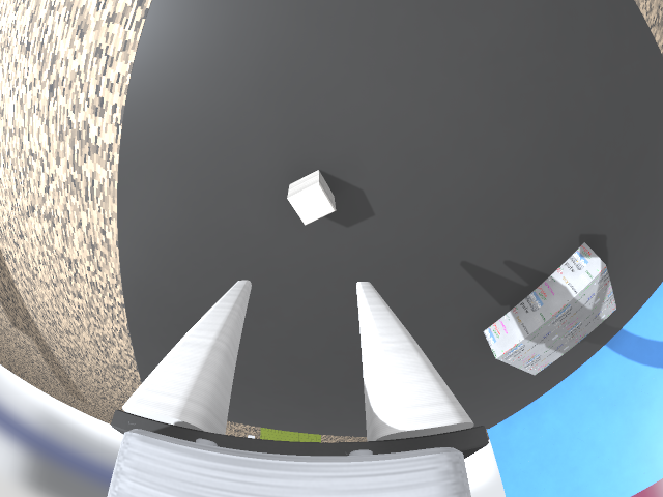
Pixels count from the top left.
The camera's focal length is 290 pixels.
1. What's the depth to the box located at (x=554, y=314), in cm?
27.0 centimetres
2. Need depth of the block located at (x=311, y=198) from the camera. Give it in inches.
7.6 inches
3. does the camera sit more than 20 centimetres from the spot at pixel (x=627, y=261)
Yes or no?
Yes
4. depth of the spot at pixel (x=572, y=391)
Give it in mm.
535 millimetres
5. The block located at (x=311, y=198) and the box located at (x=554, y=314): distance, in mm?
314 millimetres
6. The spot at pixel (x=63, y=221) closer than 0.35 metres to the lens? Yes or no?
No
